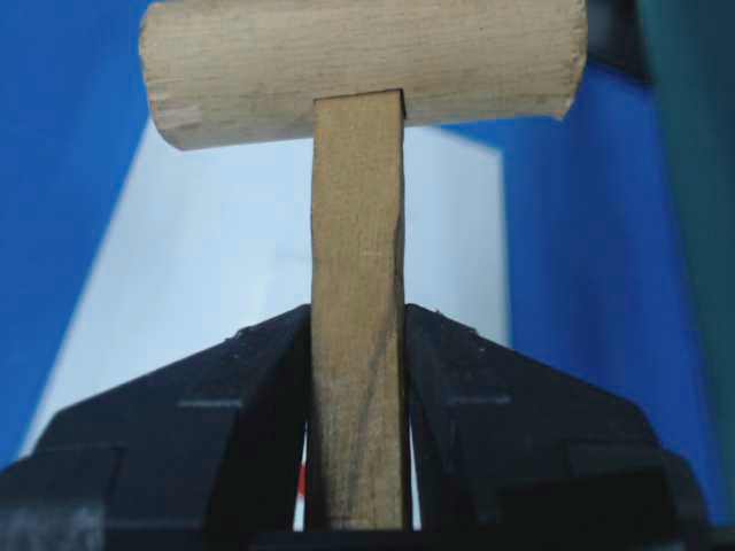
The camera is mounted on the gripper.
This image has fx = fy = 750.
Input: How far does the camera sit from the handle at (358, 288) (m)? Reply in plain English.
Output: About 0.127 metres from the camera.
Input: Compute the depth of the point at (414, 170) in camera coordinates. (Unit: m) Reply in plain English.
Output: The camera is 0.466 metres from the point at (414, 170).
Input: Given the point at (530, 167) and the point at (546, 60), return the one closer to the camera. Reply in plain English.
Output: The point at (546, 60) sits closer.
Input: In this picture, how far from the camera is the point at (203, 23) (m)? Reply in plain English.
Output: 0.138 metres, roughly.
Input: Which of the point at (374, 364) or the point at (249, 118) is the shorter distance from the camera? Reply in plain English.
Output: The point at (374, 364), it seems.
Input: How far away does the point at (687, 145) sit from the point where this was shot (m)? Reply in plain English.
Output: Close to 0.529 metres.
